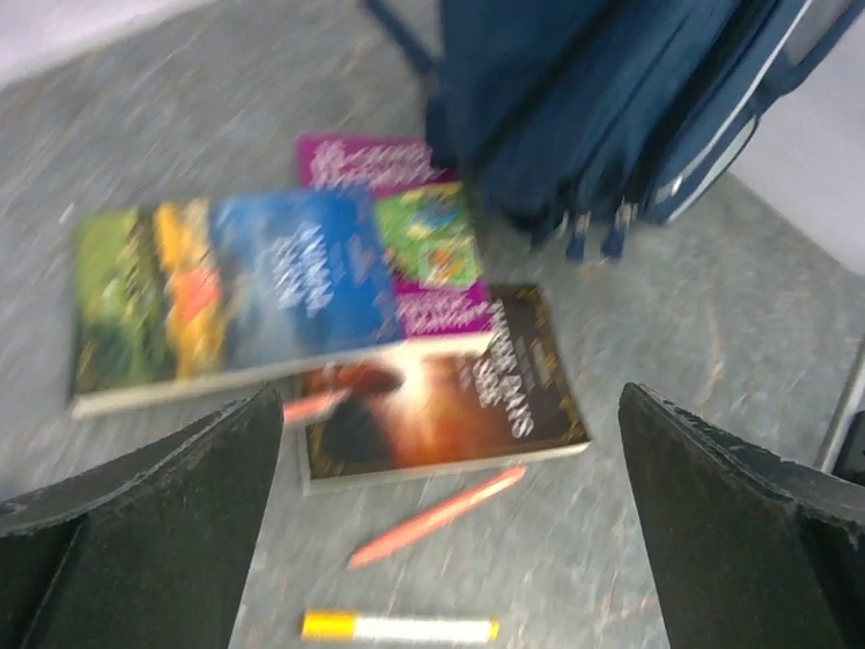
### What is the forward (approach-axis) distance from the jaw tips to the pencil at (x=438, y=517) in cm? Return JSON.
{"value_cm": 7.2}

### From the tips of the fingers, how far is it to the purple book at (x=422, y=208) in cm? Return JSON.
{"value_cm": 34.2}

### Exercise: find the lateral displacement from the fingertips to the pencil at (x=438, y=517). Measure in cm. Return JSON. Count right as positive.
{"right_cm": -1.1}

